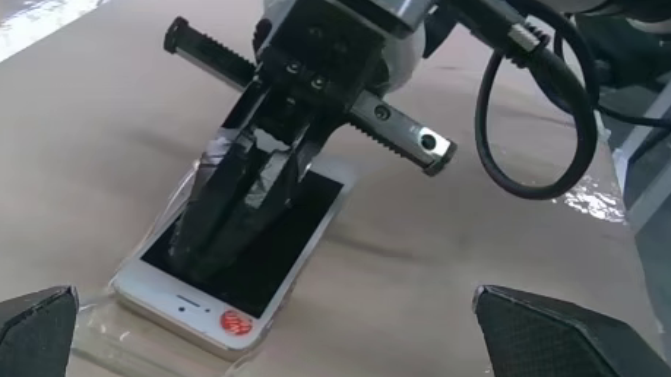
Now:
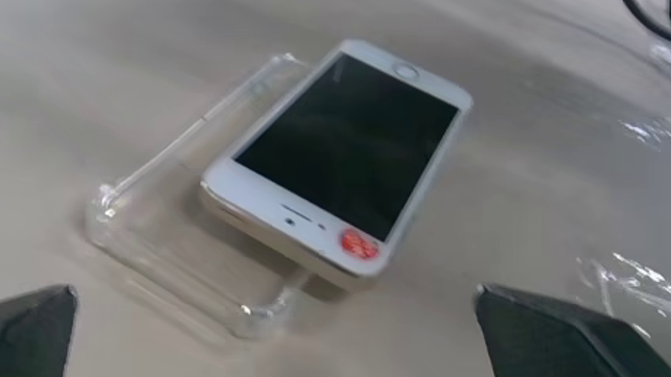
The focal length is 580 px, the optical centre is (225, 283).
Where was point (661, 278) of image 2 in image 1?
hidden
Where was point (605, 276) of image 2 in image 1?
hidden
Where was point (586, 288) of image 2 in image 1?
hidden
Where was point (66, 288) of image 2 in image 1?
on the gripper
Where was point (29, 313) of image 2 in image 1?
on the gripper
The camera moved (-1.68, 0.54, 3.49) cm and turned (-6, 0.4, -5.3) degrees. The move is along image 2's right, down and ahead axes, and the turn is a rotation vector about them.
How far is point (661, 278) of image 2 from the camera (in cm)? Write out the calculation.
Match in image 1: hidden, so can't triangulate
Depth ≈ 19.4 cm
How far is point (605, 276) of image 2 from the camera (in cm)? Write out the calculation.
Match in image 1: hidden, so can't triangulate
Depth ≈ 18.8 cm
